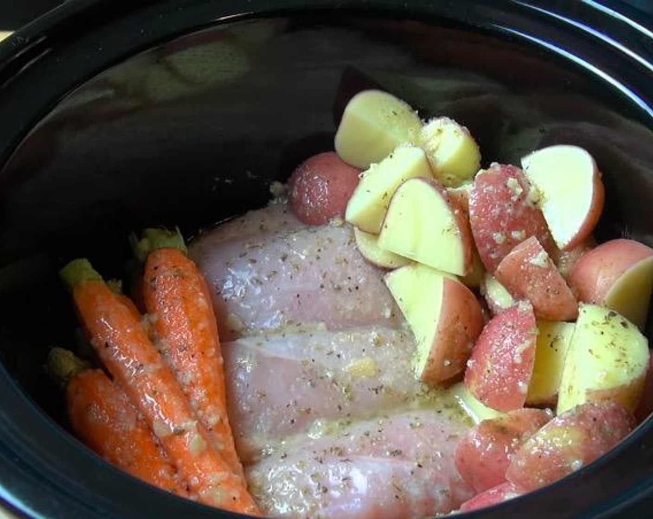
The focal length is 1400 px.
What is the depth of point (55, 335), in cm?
70.4
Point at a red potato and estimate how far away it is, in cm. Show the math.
Pixel: (568, 444)
Endpoints: (508, 479), (625, 410)
Apparent size = sqrt((625 - 508)^2 + (479 - 410)^2) = 136 px
Real size: about 5.7 cm
Distance = focal length * real size / apparent size = 1400 * 5.7 / 136 = 58.7 cm
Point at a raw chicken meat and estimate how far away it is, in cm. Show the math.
Pixel: (289, 275)
Endpoints: (191, 256), (391, 297)
Apparent size = sqrt((391 - 191)^2 + (297 - 256)^2) = 204 px
Real size: about 10.6 cm
Distance = focal length * real size / apparent size = 1400 * 10.6 / 204 = 72.7 cm
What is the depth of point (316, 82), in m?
0.75
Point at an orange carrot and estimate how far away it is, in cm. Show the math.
Pixel: (153, 390)
Endpoints: (68, 265), (251, 514)
Apparent size = sqrt((251 - 68)^2 + (514 - 265)^2) = 309 px
Real size: about 14.6 cm
Distance = focal length * real size / apparent size = 1400 * 14.6 / 309 = 66.1 cm
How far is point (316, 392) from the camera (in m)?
0.69
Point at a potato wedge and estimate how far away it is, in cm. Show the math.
Pixel: (436, 319)
Endpoints: (417, 263), (457, 374)
Apparent size = sqrt((457 - 417)^2 + (374 - 263)^2) = 118 px
Real size: about 5.8 cm
Distance = focal length * real size / apparent size = 1400 * 5.8 / 118 = 68.8 cm
